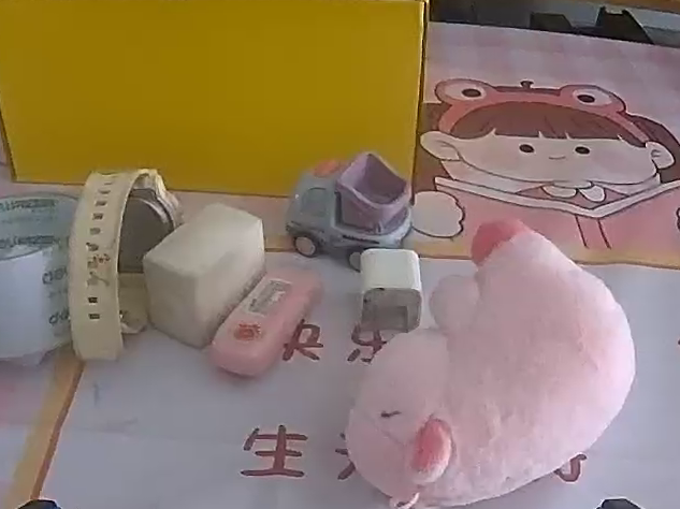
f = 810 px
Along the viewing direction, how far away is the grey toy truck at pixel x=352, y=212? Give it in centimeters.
The grey toy truck at pixel x=352, y=212 sits about 37.8 cm away.
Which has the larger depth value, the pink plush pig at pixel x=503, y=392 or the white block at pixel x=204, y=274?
That's the white block.
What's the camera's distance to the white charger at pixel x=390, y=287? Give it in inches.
13.5 in, roughly.
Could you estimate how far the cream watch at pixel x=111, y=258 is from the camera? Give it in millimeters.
306 mm from the camera.
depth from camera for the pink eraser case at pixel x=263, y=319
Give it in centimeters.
Maybe 33.5 cm.
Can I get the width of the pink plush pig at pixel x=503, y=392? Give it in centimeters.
The pink plush pig at pixel x=503, y=392: about 7.2 cm.
